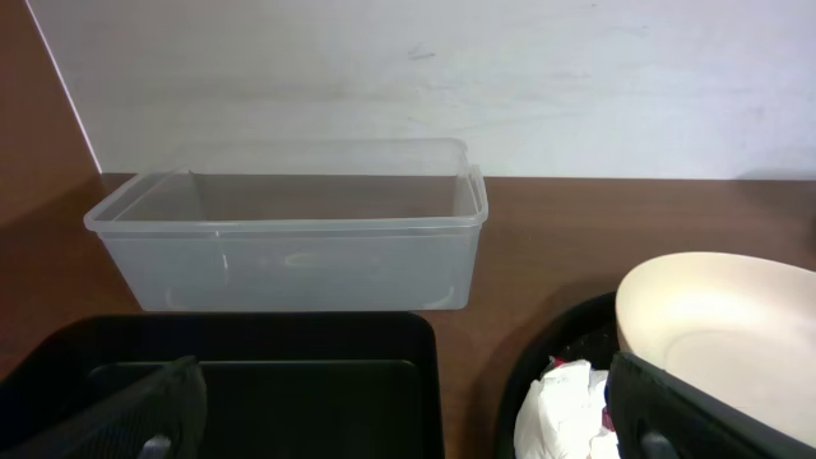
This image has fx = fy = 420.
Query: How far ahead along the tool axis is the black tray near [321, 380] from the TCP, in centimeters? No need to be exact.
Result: 15 centimeters.
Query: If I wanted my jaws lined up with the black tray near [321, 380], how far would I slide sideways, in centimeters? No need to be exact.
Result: 6 centimeters to the left.
